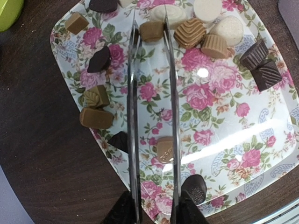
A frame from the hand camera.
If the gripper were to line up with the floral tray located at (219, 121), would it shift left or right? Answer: right
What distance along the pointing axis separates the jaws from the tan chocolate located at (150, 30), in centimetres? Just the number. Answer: 8.9
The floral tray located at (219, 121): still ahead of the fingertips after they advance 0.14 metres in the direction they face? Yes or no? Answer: No.
